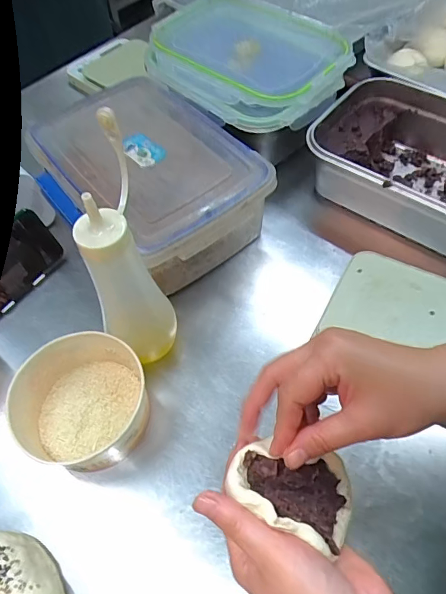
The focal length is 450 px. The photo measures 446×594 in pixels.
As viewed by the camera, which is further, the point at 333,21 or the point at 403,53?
the point at 333,21

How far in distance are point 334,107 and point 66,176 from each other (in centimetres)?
38.6

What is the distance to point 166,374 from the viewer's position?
0.51m

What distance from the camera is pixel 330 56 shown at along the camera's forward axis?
68.7 centimetres

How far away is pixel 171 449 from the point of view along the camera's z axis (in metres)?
0.46

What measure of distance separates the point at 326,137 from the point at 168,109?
0.22 metres

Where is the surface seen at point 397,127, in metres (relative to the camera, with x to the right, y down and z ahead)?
(0.261, -0.253, 0.666)

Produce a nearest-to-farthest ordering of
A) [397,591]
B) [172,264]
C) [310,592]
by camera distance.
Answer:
[310,592] → [397,591] → [172,264]

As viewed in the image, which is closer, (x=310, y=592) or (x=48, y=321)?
(x=310, y=592)

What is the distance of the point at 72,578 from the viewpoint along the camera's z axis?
405 mm

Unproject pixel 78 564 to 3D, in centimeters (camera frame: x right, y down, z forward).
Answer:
(-13.4, 24.7, 41.2)

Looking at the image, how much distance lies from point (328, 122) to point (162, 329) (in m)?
0.38

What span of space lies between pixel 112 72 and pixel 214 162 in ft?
1.41

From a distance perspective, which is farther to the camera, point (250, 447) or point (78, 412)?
point (78, 412)

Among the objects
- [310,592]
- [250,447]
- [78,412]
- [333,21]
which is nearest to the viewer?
[310,592]

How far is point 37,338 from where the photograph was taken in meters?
0.56

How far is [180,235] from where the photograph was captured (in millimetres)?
489

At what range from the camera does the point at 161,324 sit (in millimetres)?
505

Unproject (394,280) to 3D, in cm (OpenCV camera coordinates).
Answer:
(19.8, -1.9, 51.6)

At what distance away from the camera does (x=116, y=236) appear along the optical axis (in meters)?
0.37

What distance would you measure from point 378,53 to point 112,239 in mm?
663

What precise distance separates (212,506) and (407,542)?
0.23m

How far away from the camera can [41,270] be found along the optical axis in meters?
0.59
